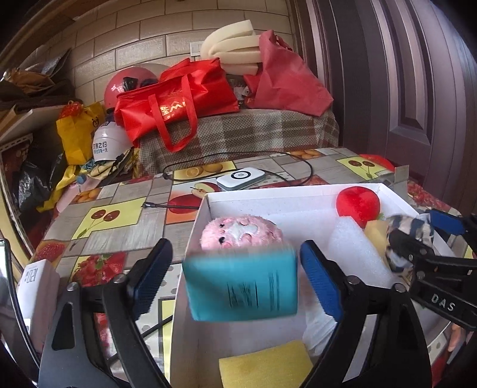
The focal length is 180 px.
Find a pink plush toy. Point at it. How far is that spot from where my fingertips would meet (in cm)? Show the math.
Where the fingertips would meet: at (236, 243), depth ≈ 13.1 cm
Pink plush toy: at (241, 234), depth ≈ 14.2 cm
Ahead = object depth - fingertip depth = 14.2 - 13.1 = 1.1 cm
Right of the fingertips ≈ 0.5 cm
Down from the fingertips ≈ -0.4 cm
Total distance = √(ahead² + right² + down²) = √(1.1² + 0.5² + (-0.4)²) = 1.3 cm
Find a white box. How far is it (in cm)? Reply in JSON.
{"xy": [268, 194], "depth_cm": 24.1}
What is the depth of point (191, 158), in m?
0.583
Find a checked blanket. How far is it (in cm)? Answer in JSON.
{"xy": [238, 131], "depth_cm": 57.0}
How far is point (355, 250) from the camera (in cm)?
13.1
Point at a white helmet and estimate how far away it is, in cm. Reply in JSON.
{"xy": [107, 143], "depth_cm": 55.2}
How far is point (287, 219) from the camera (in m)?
0.244
